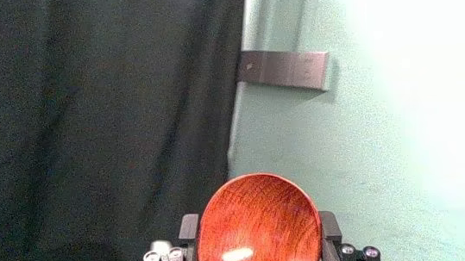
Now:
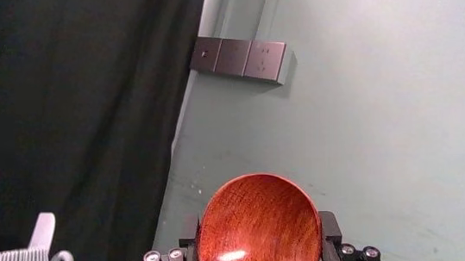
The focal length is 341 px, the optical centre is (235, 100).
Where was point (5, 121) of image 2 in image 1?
[89, 147]
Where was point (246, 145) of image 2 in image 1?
[297, 148]
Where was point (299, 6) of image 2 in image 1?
[337, 14]
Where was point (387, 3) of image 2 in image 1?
[424, 6]
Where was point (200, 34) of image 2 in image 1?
[245, 48]
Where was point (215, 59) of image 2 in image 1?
[260, 70]
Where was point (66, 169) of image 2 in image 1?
[141, 181]
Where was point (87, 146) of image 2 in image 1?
[156, 160]
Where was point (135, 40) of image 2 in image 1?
[187, 61]
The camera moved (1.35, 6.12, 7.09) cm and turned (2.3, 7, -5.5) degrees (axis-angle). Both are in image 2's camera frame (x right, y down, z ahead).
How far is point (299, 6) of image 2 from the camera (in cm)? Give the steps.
In image 1: (337, 14)
Lens distortion: small
Without the rotation = (337, 14) rotated by (-2.3, -7, 5.5) degrees = (299, 39)
Shift in y = 39 - 6 = 33 px
Pixels from centre = 39 - 100 = -61 px
Depth = (focal length · move down - pixels from centre · move ahead) / shift = (341 · 6.12 - (-61) · 7.09) / 33 = (2086.92 - (-432.49)) / 33 = 2519.41 / 33 = 76.3 cm
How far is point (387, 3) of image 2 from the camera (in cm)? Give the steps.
In image 1: (424, 6)
Lens distortion: small
Without the rotation = (424, 6) rotated by (-2.3, -7, 5.5) degrees = (378, 41)
Shift in y = 41 - 3 = 38 px
Pixels from centre = 41 - 100 = -59 px
Depth = (focal length · move down - pixels from centre · move ahead) / shift = (341 · 6.12 - (-59) · 7.09) / 38 = (2086.92 - (-418.31)) / 38 = 2505.23 / 38 = 65.9 cm
